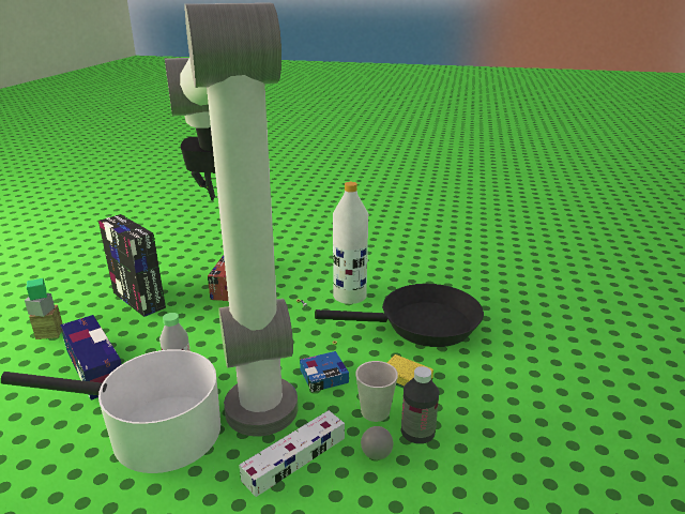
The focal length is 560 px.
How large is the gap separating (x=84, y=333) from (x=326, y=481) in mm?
626

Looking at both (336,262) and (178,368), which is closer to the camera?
(178,368)

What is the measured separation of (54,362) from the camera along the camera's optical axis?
1.238m

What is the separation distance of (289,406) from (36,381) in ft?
1.455

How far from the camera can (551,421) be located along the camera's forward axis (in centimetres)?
107.8

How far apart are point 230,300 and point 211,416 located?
214mm

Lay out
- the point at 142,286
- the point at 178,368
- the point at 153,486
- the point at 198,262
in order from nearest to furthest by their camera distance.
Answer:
1. the point at 153,486
2. the point at 178,368
3. the point at 142,286
4. the point at 198,262

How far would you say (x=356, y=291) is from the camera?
144.5 cm

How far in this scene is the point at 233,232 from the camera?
88.0 cm

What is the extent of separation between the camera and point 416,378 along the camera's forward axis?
0.986m

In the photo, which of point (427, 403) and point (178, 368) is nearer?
point (427, 403)

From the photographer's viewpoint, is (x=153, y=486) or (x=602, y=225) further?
(x=602, y=225)

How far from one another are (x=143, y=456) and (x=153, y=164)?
180.0cm

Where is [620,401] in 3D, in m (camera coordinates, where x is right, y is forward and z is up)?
(0.556, 1.129, -0.288)

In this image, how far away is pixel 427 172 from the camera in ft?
7.883

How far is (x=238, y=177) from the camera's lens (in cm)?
83.3

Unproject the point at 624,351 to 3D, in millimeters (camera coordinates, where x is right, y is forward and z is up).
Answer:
(638, 1275, -214)

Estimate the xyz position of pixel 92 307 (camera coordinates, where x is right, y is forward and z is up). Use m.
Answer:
(-0.638, 1.438, -0.130)

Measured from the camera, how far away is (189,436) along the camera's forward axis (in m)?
0.959

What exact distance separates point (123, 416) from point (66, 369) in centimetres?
23.7

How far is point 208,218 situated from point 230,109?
121.0cm

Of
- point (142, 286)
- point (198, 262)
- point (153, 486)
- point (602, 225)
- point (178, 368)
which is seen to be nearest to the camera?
point (153, 486)

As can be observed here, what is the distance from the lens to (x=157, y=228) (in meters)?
1.881
